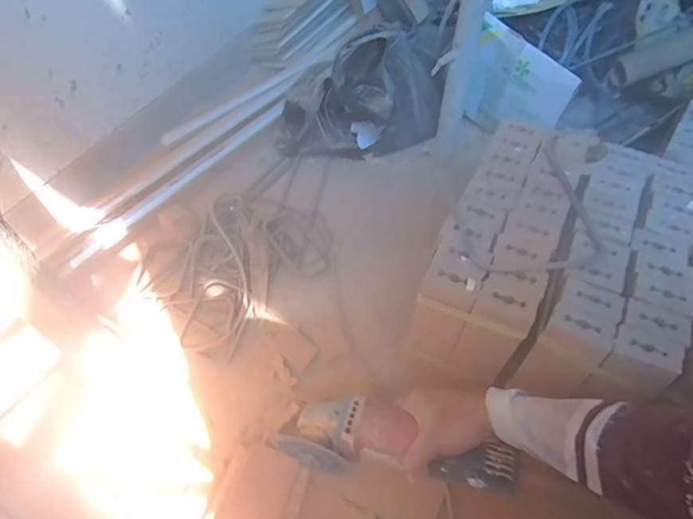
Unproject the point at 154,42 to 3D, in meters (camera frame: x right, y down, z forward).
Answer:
(-0.370, -0.418, 0.908)

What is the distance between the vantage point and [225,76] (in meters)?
1.107

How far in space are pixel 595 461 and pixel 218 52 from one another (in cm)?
105.3

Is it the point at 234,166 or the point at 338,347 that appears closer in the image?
the point at 338,347

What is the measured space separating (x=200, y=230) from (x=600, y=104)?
898 millimetres

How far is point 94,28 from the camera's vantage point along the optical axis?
2.604ft

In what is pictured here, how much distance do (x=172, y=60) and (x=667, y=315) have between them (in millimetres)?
959

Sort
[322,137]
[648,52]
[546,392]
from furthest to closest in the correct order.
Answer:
[648,52] > [322,137] > [546,392]

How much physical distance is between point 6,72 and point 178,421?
0.575m

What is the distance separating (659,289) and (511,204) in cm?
18.9

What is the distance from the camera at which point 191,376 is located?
69.8 centimetres

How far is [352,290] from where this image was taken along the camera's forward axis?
2.575 ft

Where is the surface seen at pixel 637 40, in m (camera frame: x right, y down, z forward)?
(0.664, -0.499, 1.075)

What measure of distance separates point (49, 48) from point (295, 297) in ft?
1.808

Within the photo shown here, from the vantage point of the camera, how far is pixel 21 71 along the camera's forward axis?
2.359ft

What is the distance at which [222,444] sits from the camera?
2.124 ft

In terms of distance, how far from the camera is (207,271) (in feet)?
2.559

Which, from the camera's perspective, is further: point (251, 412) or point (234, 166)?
point (234, 166)

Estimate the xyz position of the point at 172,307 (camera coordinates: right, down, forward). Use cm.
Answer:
(-27.6, 7.7, 74.9)

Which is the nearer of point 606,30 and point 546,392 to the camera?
point 546,392

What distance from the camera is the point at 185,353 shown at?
2.337 ft

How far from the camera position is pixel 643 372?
1.575 feet

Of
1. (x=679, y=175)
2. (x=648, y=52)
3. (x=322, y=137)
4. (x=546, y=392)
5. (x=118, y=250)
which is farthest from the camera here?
(x=648, y=52)
